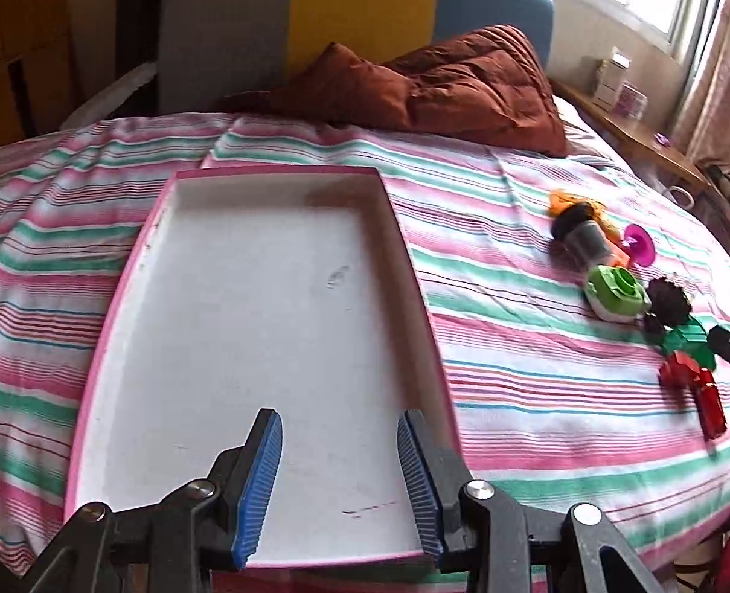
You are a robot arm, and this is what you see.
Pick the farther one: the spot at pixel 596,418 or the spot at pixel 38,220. the spot at pixel 38,220
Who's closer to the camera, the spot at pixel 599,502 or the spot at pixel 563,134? the spot at pixel 599,502
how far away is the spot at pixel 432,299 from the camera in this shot 26.5cm
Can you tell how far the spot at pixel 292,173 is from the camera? 31.4cm
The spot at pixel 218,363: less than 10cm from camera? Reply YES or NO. NO
